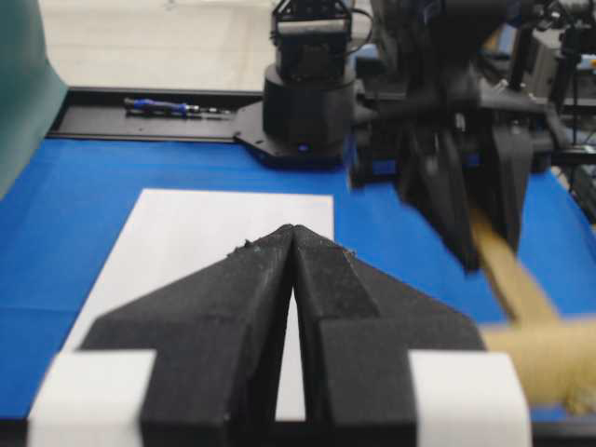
Question: the point at column 249, row 223 or the point at column 146, row 33 nearer to camera
Answer: The point at column 249, row 223.

Question: Give the depth of the point at column 55, row 278 relative to the camera. [m]
Answer: 0.113 meters.

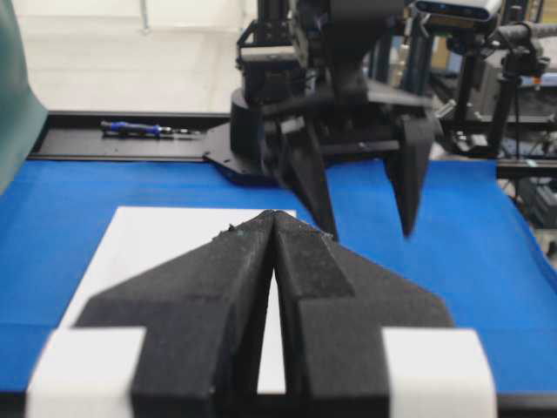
Question: the point at column 511, row 144 or the point at column 119, row 76 nearer to camera
Answer: The point at column 511, row 144.

Question: Give the depth of the point at column 376, row 206 relative to the camera. [m]
Answer: 0.709 meters.

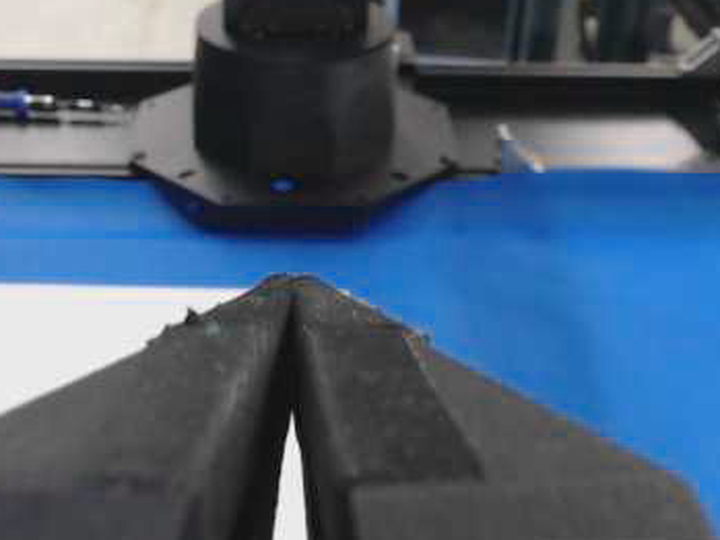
Question: the point at column 147, row 130 or the point at column 23, row 258 nearer to camera
Answer: The point at column 23, row 258.

Question: Give the depth of the point at column 370, row 252 relative to the camera. [m]
Answer: 0.735 meters.

